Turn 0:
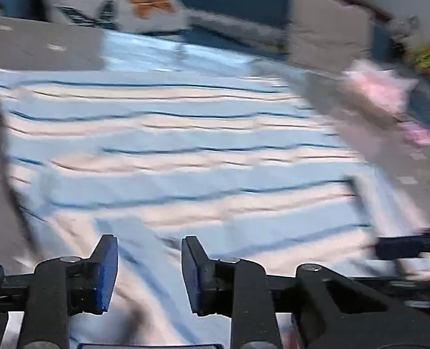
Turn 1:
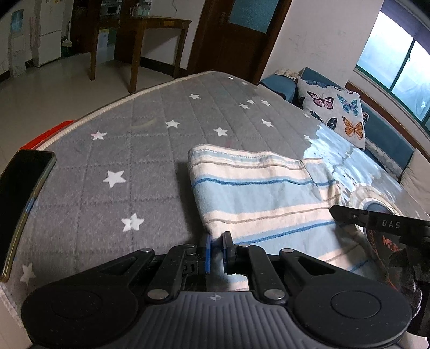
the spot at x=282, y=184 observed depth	229 millimetres
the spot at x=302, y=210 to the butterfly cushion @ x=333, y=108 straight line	1466 millimetres
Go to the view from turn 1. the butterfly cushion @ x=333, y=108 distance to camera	1257 millimetres
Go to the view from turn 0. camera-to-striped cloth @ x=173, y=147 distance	364 millimetres
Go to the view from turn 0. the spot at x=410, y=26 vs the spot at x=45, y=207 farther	The spot at x=410, y=26
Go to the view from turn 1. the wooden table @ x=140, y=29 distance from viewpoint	1246 millimetres
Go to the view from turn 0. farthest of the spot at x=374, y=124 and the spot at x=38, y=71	The spot at x=374, y=124
